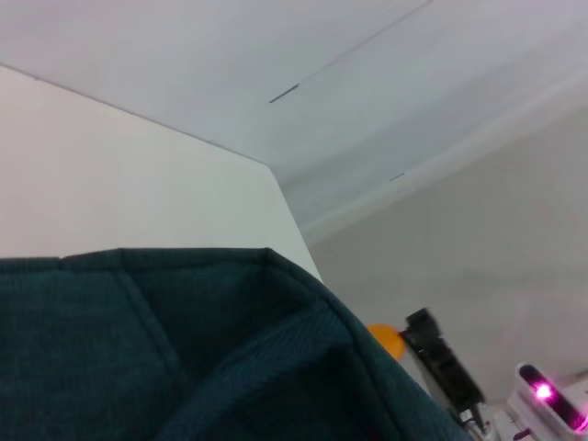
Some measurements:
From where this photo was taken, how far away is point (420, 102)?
918 mm.

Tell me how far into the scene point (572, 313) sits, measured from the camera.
1512 mm.

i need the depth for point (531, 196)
1505 mm.

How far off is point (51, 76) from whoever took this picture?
482 mm.

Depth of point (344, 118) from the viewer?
852 mm.

